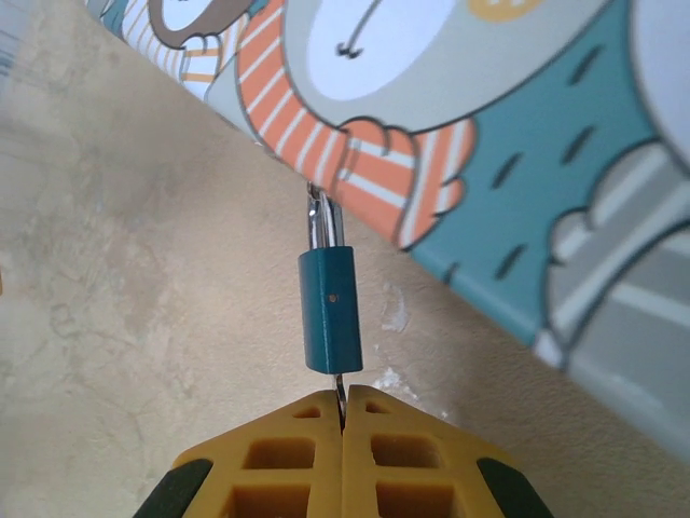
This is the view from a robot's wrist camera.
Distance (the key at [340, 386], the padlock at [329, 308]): 2.0 centimetres
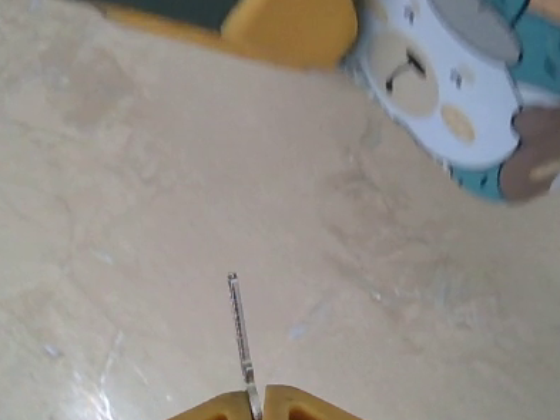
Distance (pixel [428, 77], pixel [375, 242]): 9.2 centimetres
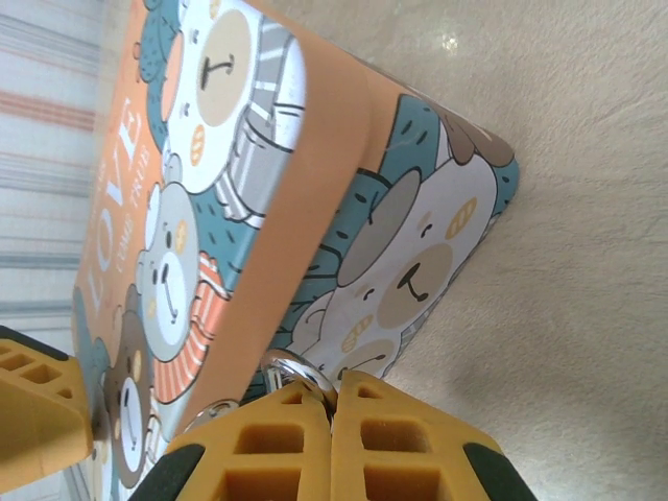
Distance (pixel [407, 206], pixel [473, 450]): 4.5 centimetres
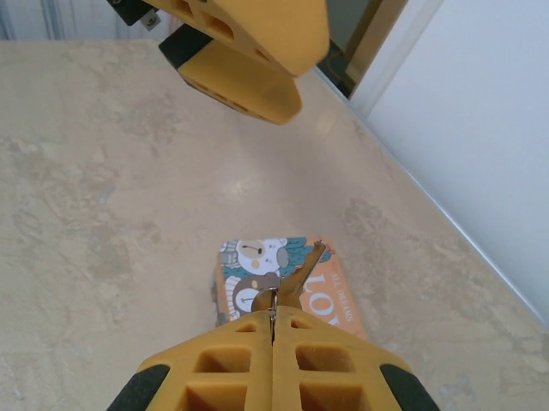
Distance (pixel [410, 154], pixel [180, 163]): 48.8 centimetres
